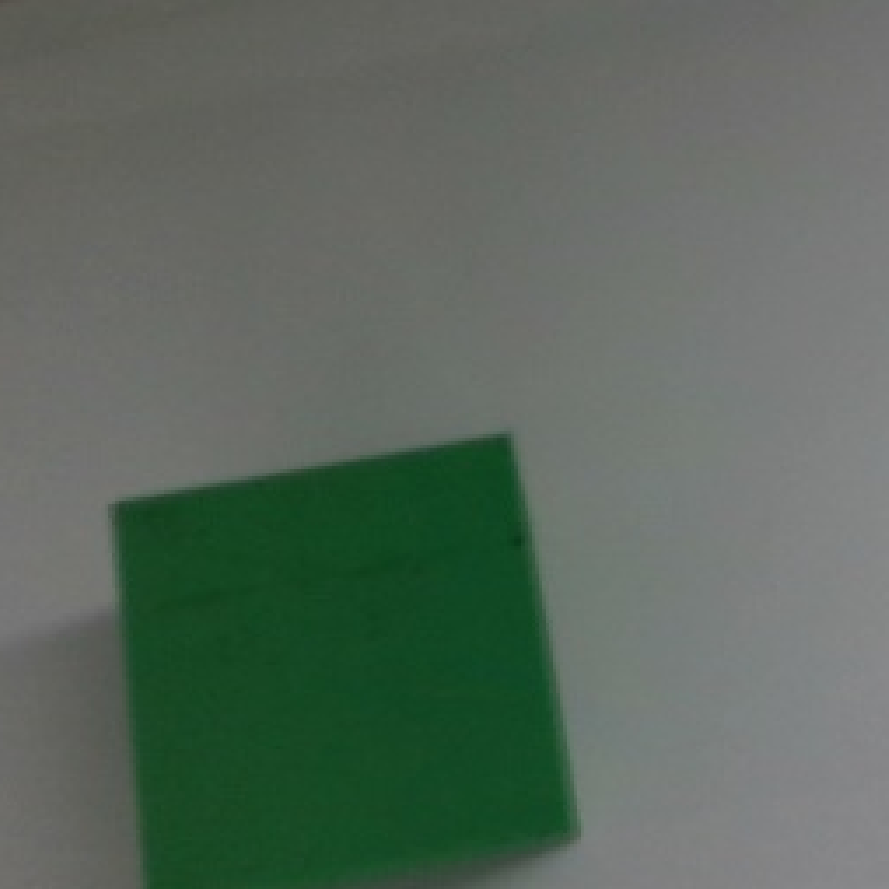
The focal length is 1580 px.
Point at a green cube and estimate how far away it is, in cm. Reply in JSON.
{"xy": [344, 670], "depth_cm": 19.9}
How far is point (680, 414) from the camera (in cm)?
25.1
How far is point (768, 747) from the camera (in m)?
0.239
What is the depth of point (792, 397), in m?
0.251
